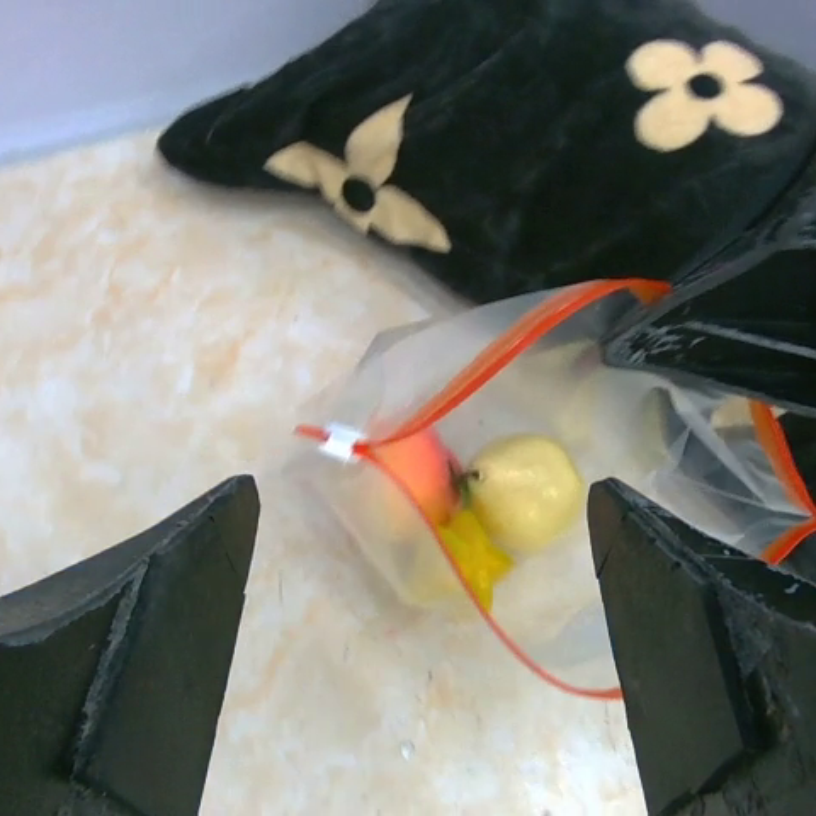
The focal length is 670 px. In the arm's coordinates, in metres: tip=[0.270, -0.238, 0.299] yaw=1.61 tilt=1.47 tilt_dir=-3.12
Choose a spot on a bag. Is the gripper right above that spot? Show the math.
Bag: pixel (466, 527)
Going straight down, the gripper lands at: (316, 714)
Error right in the picture ~ 0.070 m
Error up in the picture ~ 0.088 m
Picture right, in the arm's axes = (cos(yaw), sin(yaw)) = (cos(1.61), sin(1.61)) = (-0.039, 0.999)
Picture up, in the arm's axes = (-sin(yaw), cos(yaw)) = (-0.999, -0.039)
Move = error right * picture right + error up * picture up = 0.070 * (-0.039, 0.999) + 0.088 * (-0.999, -0.039) = (-0.091, 0.066) m
Goal = tip + move = (0.270, -0.238) + (-0.091, 0.066) = (0.179, -0.172) m
Distance to move = sqrt((-0.091)**2 + 0.066**2) = 0.112 m
Lined up (within 0.02 m)? 0.112 >= 0.02, so no
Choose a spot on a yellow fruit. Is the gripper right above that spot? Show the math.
Yellow fruit: pixel (526, 485)
Going straight down, the gripper lands at: (316, 714)
Error right in the picture ~ 0.103 m
Error up in the picture ~ 0.113 m
Picture right, in the arm's axes = (cos(yaw), sin(yaw)) = (cos(1.61), sin(1.61)) = (-0.039, 0.999)
Picture up, in the arm's axes = (-sin(yaw), cos(yaw)) = (-0.999, -0.039)
Move = error right * picture right + error up * picture up = 0.103 * (-0.039, 0.999) + 0.113 * (-0.999, -0.039) = (-0.117, 0.098) m
Goal = tip + move = (0.270, -0.238) + (-0.117, 0.098) = (0.153, -0.140) m
Distance to move = sqrt((-0.117)**2 + 0.098**2) = 0.153 m
Lined up (within 0.02 m)? 0.153 >= 0.02, so no
